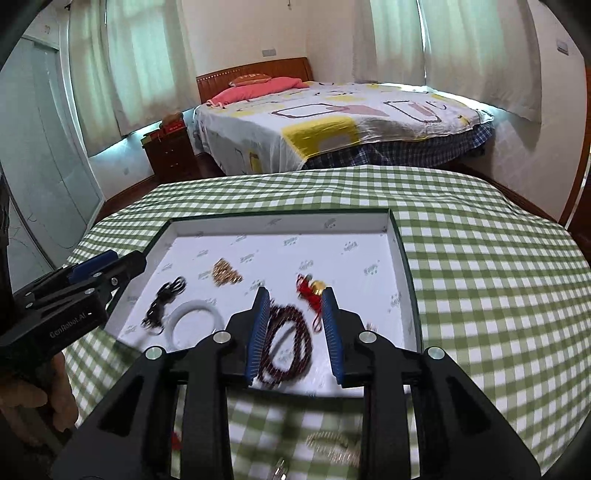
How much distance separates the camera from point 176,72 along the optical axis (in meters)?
1.586

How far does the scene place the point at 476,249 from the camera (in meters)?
0.233

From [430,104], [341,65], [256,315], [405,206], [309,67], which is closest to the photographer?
[256,315]

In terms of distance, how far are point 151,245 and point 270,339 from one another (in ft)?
0.745

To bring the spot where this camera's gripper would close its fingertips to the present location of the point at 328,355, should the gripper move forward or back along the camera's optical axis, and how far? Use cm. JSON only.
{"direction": "forward", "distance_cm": 4.7}

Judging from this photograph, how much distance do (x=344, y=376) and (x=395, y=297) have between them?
16.7 centimetres

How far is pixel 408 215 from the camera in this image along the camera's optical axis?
11.51 inches

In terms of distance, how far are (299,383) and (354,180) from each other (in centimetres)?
37.6

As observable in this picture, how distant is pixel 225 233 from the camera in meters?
0.323

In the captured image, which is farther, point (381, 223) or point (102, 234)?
point (102, 234)

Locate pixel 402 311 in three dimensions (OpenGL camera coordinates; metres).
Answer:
(0.100, -0.069, -0.191)

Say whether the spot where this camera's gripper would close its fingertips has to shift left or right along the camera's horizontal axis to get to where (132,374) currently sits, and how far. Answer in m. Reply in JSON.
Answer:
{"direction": "left", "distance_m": 0.056}

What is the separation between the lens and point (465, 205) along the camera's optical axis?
0.956 feet

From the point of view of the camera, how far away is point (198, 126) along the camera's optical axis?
1.701m

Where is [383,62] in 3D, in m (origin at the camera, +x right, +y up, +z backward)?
(0.701, 1.402, -1.322)

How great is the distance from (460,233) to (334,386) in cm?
25.7

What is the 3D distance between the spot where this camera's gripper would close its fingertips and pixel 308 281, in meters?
0.102

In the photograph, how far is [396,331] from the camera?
0.593 ft

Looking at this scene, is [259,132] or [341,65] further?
[341,65]

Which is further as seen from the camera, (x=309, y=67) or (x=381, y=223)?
(x=309, y=67)

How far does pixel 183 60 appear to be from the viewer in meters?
1.518

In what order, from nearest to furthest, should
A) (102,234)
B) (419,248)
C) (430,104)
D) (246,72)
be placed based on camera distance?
(419,248) < (102,234) < (430,104) < (246,72)

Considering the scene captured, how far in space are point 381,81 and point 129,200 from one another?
2600 mm

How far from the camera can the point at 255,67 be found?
6.529 ft

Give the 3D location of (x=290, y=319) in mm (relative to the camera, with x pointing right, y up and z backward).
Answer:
(-5, -78, -208)

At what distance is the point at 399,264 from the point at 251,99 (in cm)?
183.4

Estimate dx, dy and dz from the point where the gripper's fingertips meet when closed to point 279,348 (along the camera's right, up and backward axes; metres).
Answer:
(-0.016, -0.062, -0.058)
